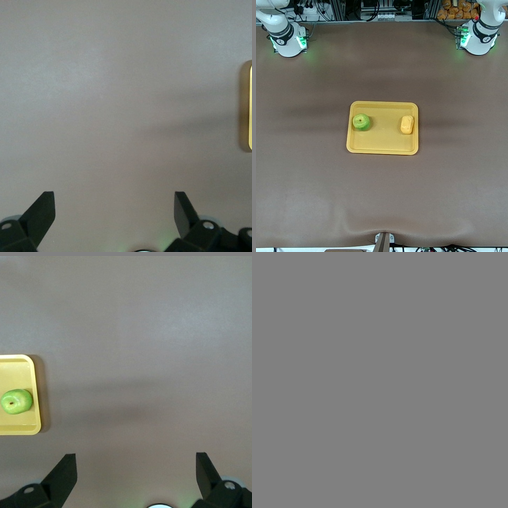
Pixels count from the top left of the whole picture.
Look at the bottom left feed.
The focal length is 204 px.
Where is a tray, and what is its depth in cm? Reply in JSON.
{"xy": [7, 426], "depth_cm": 69.7}
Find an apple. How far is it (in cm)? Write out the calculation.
Pixel: (17, 401)
Edges: (12, 390), (20, 413)
Span in pixels = sqrt((20 - 12)^2 + (413 - 390)^2) = 24 px
Physical span: about 7.5 cm
Distance = focal length * physical span / span in pixels = 204 * 7.5 / 24 = 63.8 cm
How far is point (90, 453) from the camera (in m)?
0.701
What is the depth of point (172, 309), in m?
0.607
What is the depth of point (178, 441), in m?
0.673
